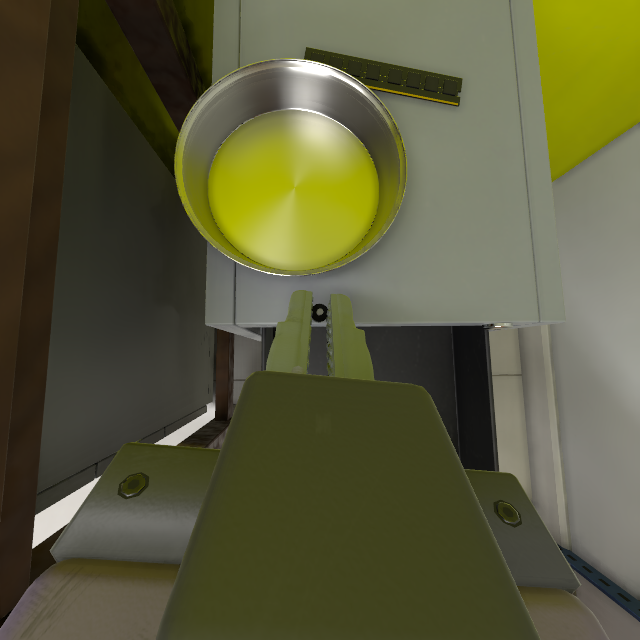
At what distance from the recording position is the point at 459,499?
0.03 m

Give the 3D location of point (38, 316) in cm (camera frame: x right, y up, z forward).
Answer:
(-16.5, 0.2, 17.7)

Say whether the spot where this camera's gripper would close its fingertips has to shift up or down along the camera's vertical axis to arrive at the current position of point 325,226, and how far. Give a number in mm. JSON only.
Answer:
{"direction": "up", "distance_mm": 61}

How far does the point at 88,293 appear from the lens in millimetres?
344

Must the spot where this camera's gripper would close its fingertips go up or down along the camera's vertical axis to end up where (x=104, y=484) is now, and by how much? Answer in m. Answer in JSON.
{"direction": "down", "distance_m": 0.036}

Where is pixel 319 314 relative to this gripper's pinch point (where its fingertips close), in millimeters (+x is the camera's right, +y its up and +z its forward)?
(0, -5, -8)

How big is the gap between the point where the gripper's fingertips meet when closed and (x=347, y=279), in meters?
0.07

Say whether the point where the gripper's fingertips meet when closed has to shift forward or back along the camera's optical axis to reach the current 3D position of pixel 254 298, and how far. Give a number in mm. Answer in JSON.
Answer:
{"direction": "forward", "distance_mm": 58}

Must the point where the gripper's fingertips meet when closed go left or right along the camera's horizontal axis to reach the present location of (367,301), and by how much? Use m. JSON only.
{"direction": "right", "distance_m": 0.036}

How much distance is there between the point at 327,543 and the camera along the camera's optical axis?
0.03 m

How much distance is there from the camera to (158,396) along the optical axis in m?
0.51

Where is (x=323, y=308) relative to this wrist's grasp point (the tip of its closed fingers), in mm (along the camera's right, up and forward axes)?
(2, -2, -2)

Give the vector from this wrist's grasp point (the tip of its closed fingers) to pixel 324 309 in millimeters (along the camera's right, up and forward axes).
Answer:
(3, -2, -2)

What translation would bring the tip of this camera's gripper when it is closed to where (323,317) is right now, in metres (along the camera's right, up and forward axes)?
(0.002, -0.006, -0.002)

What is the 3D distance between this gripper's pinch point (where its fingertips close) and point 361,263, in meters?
0.08

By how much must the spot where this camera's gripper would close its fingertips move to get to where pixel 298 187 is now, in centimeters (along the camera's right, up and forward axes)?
(-1.6, 9.1, 5.7)

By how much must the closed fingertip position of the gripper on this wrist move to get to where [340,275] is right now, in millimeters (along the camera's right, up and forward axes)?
(16, 26, 64)
